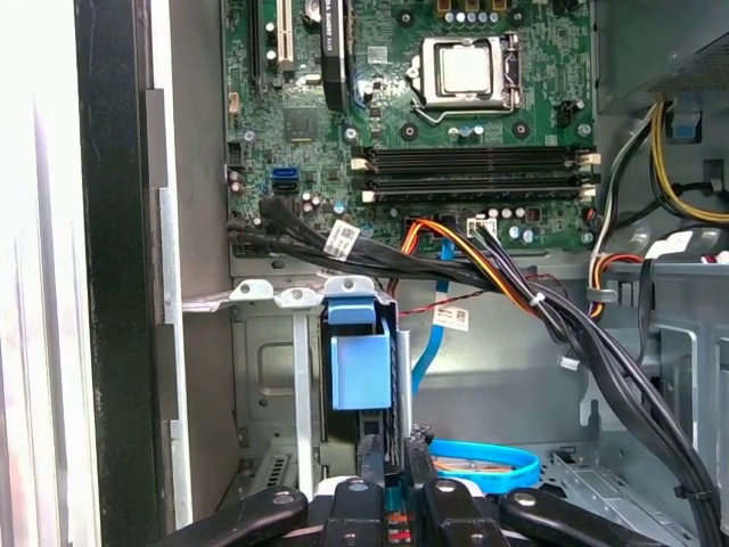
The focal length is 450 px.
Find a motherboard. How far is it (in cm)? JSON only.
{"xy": [383, 114], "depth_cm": 29.6}
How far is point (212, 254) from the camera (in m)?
0.262
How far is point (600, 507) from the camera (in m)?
0.249
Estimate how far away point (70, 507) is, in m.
0.318
